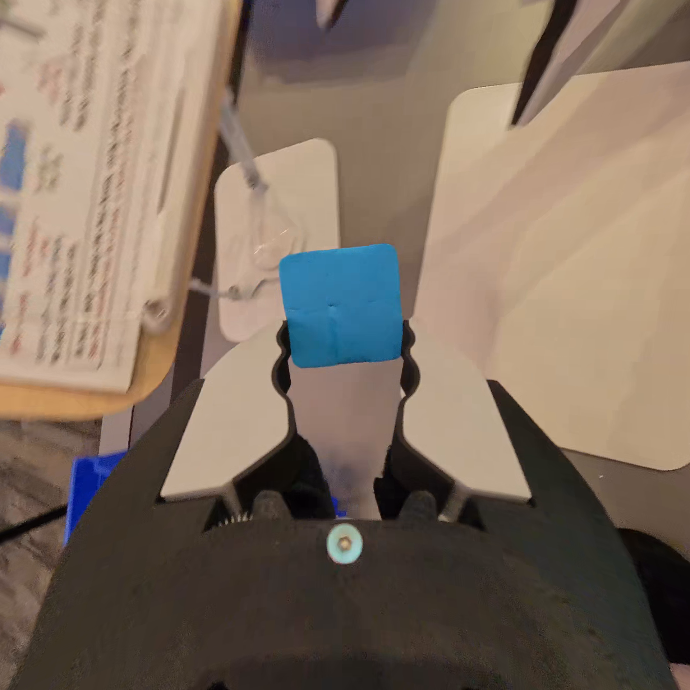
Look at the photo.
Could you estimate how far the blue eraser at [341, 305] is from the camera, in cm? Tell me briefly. 12.2 cm or so.
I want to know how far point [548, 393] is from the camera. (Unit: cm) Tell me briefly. Point [548, 393] sits about 25.6 cm away.
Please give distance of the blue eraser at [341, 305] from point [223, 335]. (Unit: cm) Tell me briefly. About 29.6 cm.
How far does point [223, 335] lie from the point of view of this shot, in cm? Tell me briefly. The camera is 37.4 cm from point [223, 335].
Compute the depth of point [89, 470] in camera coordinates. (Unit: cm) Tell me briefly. The depth is 32.6 cm.
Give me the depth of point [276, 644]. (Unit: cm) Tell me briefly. Approximately 3.9 cm.
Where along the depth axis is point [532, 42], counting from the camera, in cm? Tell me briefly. 26.4 cm.
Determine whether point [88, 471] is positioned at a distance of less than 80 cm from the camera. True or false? True.
